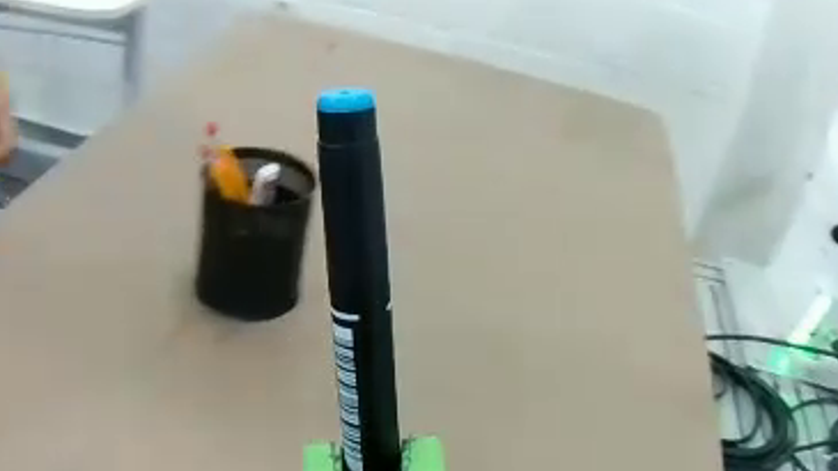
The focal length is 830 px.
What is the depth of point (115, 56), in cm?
236.5
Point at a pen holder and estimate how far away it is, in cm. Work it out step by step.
Pixel: (251, 249)
Edge pixels: (201, 226), (303, 242)
Size in pixels = sqrt((303 - 201)^2 + (242 - 226)^2) = 103 px
True size: about 7.1 cm
Depth = focal length * true size / size in pixels = 830 * 7.1 / 103 = 57.2 cm
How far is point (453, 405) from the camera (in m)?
0.55
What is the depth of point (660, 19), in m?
1.86
